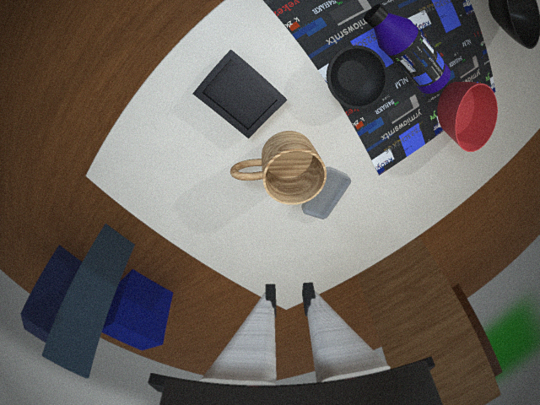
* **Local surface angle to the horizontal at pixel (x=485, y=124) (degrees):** 81 deg
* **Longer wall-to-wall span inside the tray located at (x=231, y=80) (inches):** 3.0 in
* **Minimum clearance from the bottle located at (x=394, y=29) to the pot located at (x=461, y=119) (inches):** 1.6 in
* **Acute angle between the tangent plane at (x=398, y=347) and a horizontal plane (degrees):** 90 deg
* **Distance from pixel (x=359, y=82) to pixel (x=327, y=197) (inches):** 7.3 in
